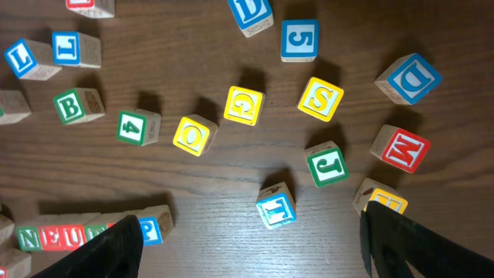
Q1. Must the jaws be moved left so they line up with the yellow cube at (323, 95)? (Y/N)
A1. N

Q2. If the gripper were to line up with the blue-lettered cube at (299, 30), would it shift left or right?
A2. right

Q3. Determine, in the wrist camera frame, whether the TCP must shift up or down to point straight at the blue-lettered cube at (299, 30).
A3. up

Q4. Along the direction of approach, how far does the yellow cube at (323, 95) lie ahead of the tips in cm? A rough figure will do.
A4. 14 cm

